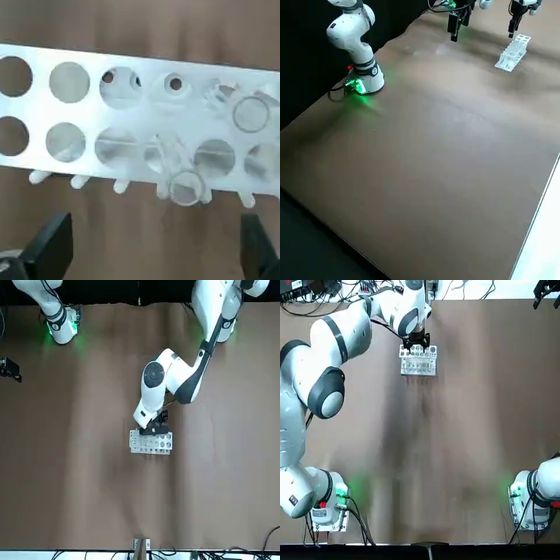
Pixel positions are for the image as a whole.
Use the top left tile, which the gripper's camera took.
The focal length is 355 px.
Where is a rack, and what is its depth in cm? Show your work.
Pixel: (20, 110)
Edges: (169, 198), (182, 62)
Span in the image = √((182 − 169)² + (198 − 62)²) = 137 px
True span ≈ 7.6 cm
Depth = focal length × true span ÷ span in the image = 355 × 7.6 ÷ 137 = 19.7 cm
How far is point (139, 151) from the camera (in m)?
0.197
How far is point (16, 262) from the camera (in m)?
0.105
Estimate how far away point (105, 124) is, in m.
0.195
